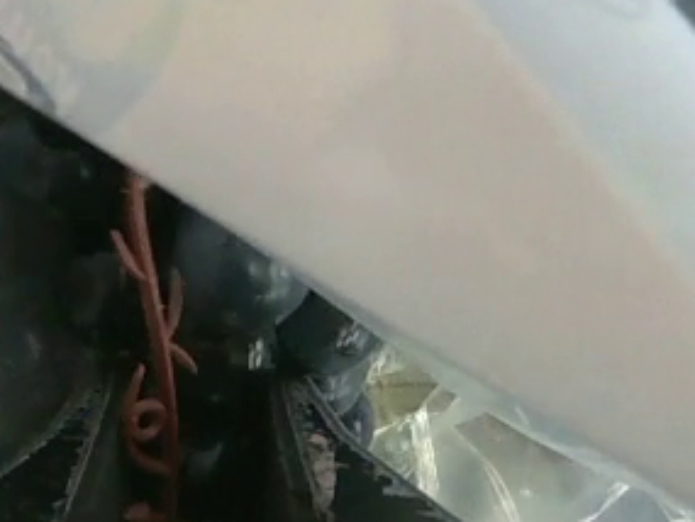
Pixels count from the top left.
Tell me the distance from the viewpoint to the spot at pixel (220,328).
Relative to the camera, the spot at pixel (220,328) sits at a depth of 13.5 cm.
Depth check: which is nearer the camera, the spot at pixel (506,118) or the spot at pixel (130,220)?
In the comparison between the spot at pixel (506,118) and the spot at pixel (130,220), the closer to the camera is the spot at pixel (506,118).
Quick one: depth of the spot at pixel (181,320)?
The spot at pixel (181,320) has a depth from the camera of 13.4 cm.
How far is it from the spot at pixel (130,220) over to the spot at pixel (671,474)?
Measured in 3D, the distance from the spot at pixel (130,220) to the spot at pixel (671,474) is 7.4 cm.
